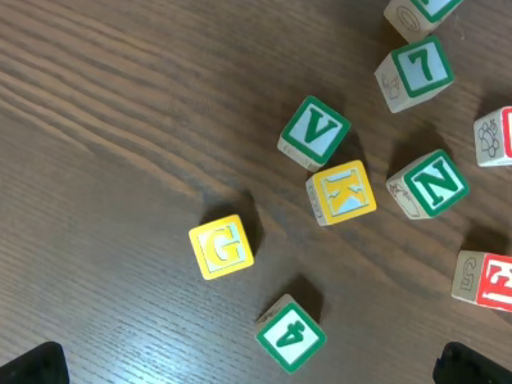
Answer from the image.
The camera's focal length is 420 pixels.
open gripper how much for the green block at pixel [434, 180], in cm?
Approximately 3.0 centimetres
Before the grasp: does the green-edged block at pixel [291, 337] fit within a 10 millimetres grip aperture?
No
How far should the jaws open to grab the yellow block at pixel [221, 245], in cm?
Approximately 2.9 centimetres
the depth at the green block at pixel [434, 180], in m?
Approximately 0.236 metres
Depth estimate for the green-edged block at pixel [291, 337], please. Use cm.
Approximately 23.3 centimetres
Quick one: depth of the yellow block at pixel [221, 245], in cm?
Approximately 23.4 centimetres
